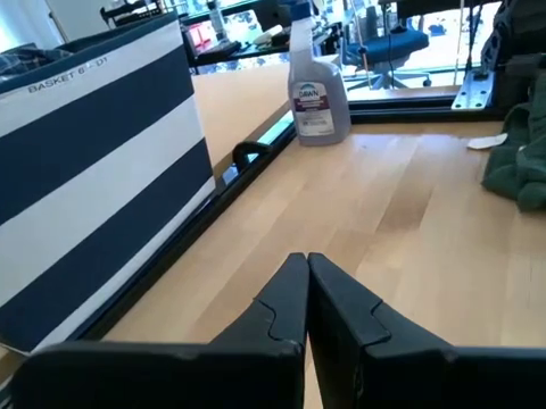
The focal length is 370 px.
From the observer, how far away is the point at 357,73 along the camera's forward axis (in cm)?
270.5

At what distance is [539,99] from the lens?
495 mm

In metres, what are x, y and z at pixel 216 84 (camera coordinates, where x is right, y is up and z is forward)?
(-0.178, 0.377, 1.156)

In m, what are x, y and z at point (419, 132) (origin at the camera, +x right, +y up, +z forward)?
(0.245, 0.121, 0.626)

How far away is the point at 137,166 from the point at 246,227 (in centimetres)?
17.6

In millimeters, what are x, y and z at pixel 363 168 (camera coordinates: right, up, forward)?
(140, 56, 579)

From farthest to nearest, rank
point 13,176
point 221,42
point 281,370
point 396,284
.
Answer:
1. point 221,42
2. point 396,284
3. point 13,176
4. point 281,370

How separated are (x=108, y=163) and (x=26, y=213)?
0.316 ft

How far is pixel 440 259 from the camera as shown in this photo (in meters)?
0.39

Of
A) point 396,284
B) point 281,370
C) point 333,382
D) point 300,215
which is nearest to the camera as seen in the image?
point 281,370

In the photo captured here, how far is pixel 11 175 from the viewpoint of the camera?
0.30 m

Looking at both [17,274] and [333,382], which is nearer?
[333,382]

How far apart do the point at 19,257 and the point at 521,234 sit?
1.624 feet

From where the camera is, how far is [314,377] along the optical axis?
0.32 m

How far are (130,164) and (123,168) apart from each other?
1.1 cm

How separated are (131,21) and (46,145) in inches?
87.17

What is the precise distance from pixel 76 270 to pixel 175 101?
235 millimetres

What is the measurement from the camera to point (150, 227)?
1.523ft

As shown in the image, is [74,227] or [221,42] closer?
[74,227]

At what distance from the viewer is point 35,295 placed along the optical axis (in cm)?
34.3

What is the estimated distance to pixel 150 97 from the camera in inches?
16.77

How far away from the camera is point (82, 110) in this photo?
13.72 inches
